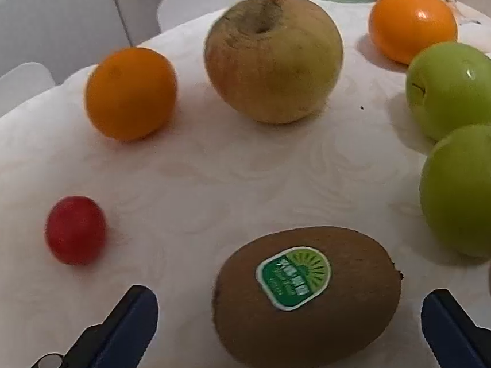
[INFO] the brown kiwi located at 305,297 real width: 6 cm.
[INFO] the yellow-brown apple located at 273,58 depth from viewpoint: 15 cm.
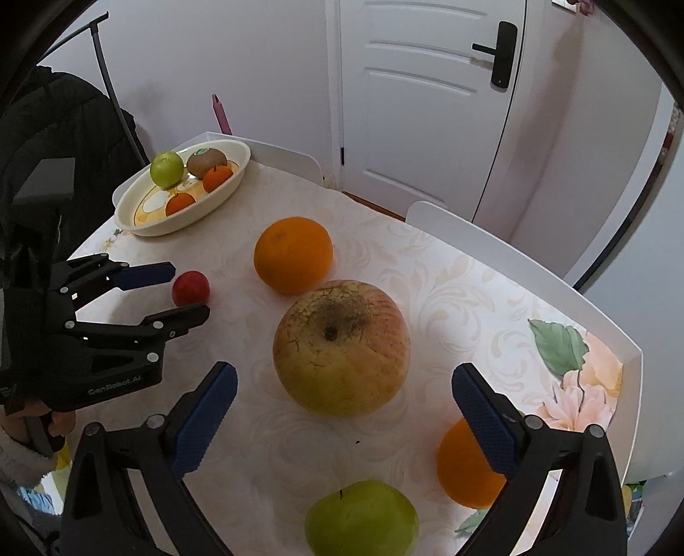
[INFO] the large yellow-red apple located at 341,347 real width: 6 cm.
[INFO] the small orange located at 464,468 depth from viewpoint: 9 cm.
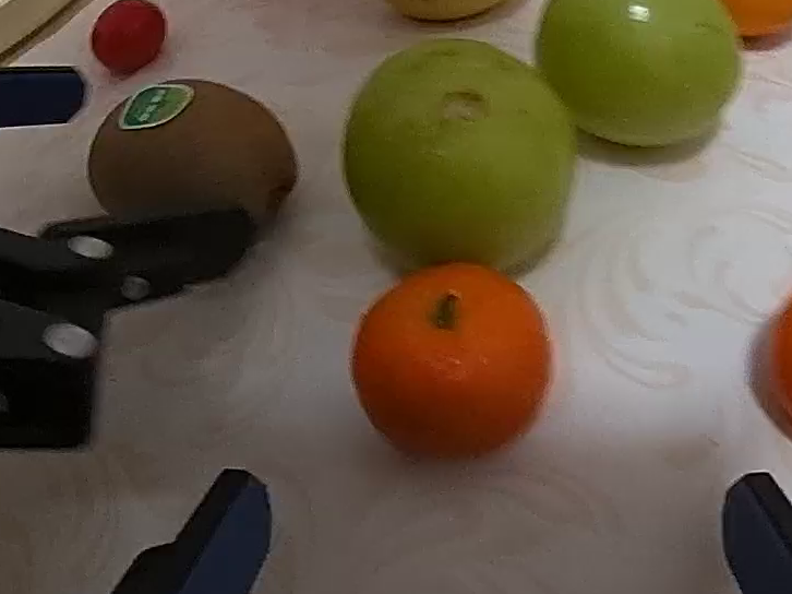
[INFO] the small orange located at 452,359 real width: 4 cm.
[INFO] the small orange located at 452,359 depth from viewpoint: 12 cm.
